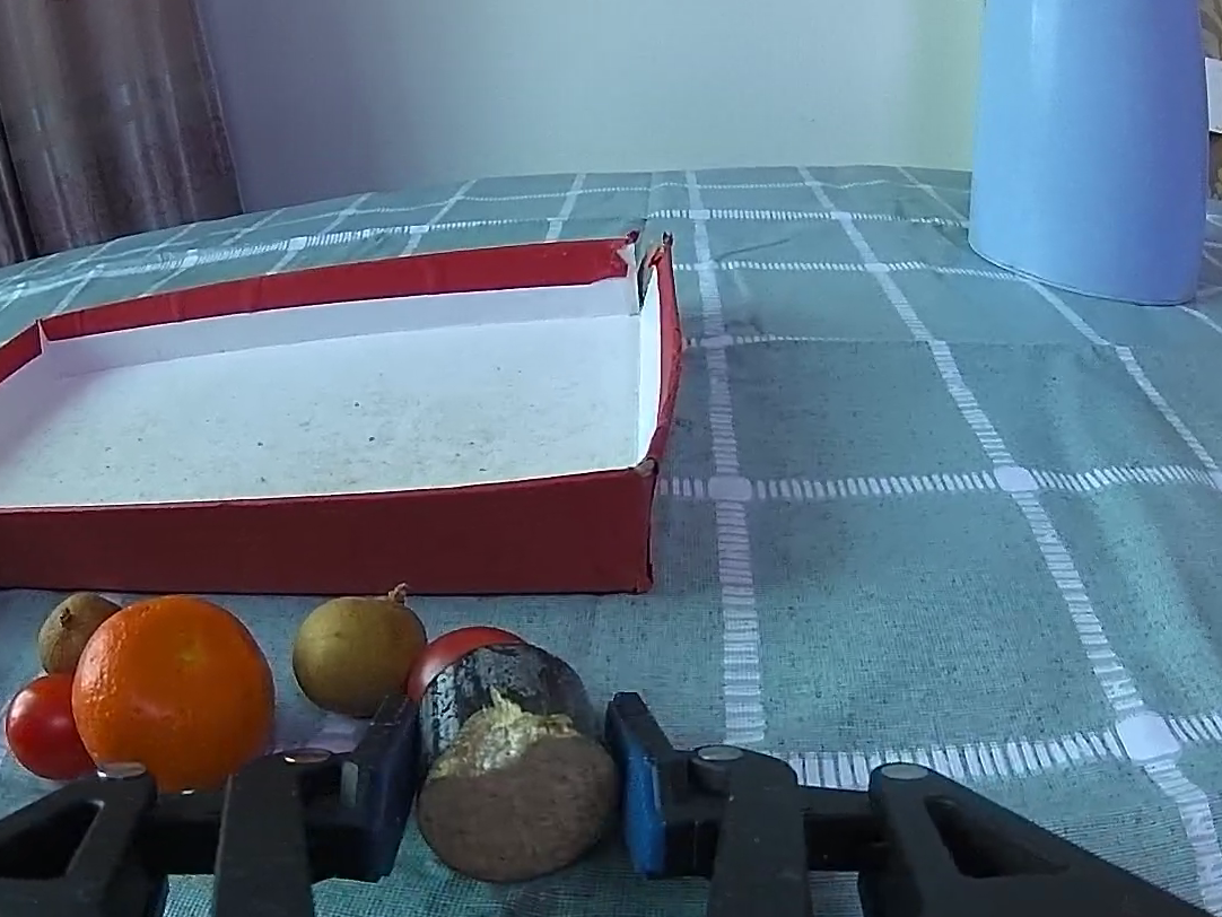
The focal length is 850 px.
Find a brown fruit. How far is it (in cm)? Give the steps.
Position in the image: (358, 672)
Edge pixels: (326, 711), (381, 597)
Size in pixels = √((381 − 326)² + (711 − 597)²) = 127 px
True size ≈ 2.8 cm
Distance from the camera = focal length × true size ÷ size in pixels = 850 × 2.8 ÷ 127 = 18.7 cm
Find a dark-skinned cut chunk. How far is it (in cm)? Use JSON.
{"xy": [516, 808], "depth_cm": 11.4}
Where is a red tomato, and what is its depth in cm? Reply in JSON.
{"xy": [44, 728], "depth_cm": 16.8}
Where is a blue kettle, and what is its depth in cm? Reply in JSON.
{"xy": [1087, 90], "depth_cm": 31.3}
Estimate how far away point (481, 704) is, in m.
0.125
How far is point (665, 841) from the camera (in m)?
0.090
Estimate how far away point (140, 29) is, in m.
1.157
